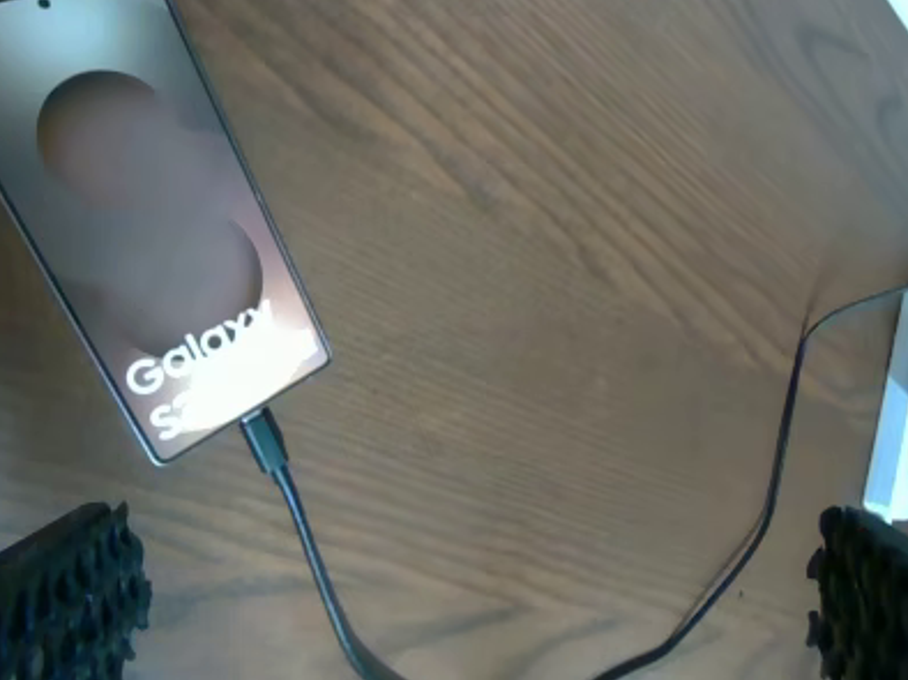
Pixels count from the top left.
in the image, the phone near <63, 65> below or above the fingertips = Above.
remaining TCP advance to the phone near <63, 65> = 176 millimetres.
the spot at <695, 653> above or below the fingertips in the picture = Below.
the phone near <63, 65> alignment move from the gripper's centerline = 139 millimetres to the left and 30 millimetres up.
